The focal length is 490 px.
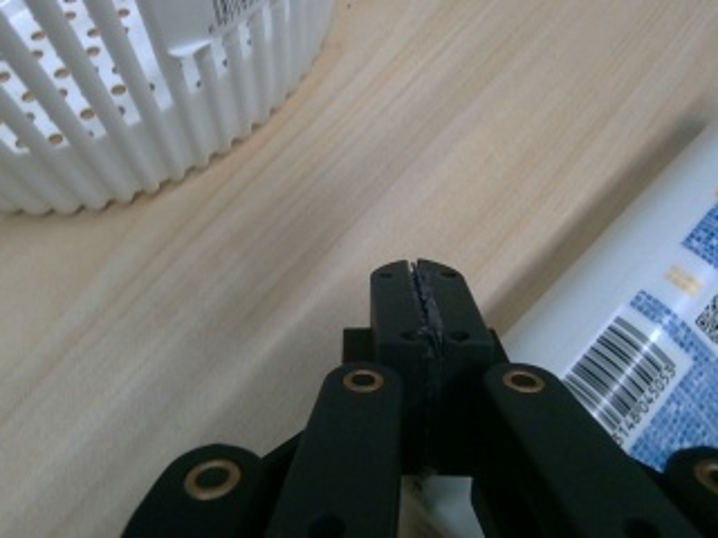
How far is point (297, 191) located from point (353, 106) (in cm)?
3.7

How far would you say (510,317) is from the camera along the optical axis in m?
0.132

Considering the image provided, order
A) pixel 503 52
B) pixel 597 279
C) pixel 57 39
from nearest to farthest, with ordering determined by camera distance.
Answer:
1. pixel 57 39
2. pixel 597 279
3. pixel 503 52

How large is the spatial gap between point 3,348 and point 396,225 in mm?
105

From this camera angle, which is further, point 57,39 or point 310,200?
point 310,200

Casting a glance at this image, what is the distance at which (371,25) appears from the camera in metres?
0.173

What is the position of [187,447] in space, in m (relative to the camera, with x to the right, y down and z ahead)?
(-0.040, 0.042, 0.115)

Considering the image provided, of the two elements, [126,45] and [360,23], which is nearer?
[126,45]

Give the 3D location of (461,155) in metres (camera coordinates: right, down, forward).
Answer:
(0.032, -0.036, 0.152)

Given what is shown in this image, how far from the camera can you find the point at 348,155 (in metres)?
0.150

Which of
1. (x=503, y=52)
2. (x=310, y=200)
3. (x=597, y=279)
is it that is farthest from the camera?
(x=503, y=52)

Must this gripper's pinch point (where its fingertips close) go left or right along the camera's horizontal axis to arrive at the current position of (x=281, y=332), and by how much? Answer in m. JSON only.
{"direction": "left", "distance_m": 0.032}

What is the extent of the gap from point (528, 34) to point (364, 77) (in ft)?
0.215

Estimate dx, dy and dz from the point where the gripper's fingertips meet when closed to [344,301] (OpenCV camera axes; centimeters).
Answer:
(-1.6, 0.1, 1.8)

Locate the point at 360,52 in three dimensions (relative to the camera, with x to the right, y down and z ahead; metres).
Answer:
(0.001, -0.075, 0.167)

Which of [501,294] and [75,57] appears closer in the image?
[75,57]

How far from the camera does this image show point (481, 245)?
141 mm

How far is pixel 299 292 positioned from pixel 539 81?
0.368ft

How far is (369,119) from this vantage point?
15.6cm

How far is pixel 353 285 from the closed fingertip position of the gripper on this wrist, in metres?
0.024

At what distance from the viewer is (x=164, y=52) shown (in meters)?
0.098

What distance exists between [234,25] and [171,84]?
0.062ft

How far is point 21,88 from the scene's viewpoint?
93 millimetres

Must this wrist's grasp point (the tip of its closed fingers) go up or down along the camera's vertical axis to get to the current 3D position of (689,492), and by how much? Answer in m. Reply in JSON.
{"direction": "down", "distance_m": 0.017}

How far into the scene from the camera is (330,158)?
14.9cm

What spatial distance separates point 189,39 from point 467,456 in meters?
0.096

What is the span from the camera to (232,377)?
0.122 metres
